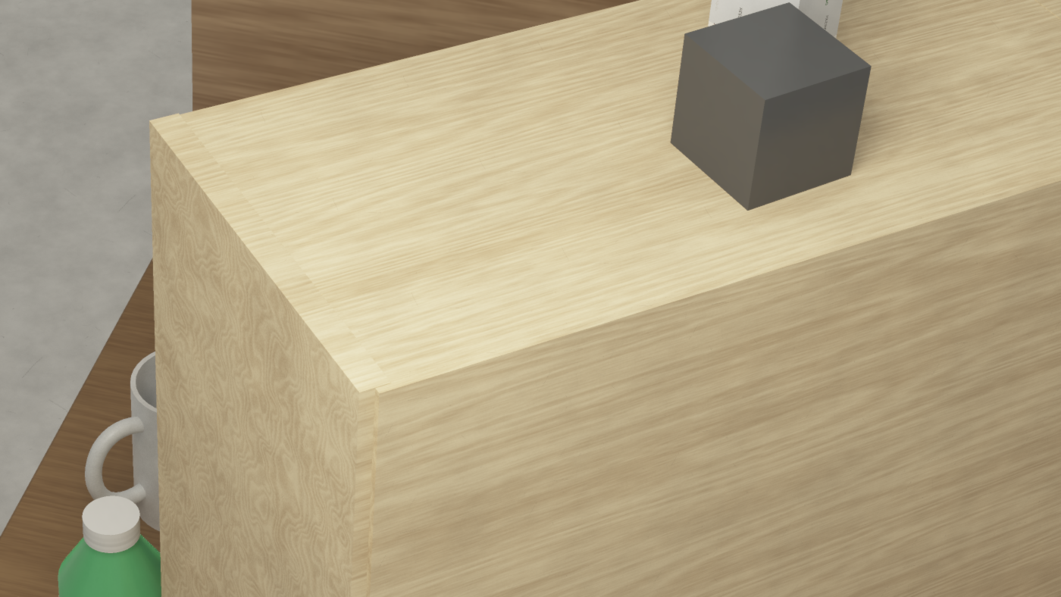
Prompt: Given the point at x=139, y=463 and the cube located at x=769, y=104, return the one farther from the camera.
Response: point at x=139, y=463

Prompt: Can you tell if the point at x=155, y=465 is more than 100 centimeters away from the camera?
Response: Yes

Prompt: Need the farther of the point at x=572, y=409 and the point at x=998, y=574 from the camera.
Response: point at x=998, y=574

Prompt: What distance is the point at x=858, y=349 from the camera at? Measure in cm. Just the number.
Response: 114.7

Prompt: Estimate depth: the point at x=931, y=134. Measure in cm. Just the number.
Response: 117.4

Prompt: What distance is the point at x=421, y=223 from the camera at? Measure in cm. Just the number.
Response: 109.0

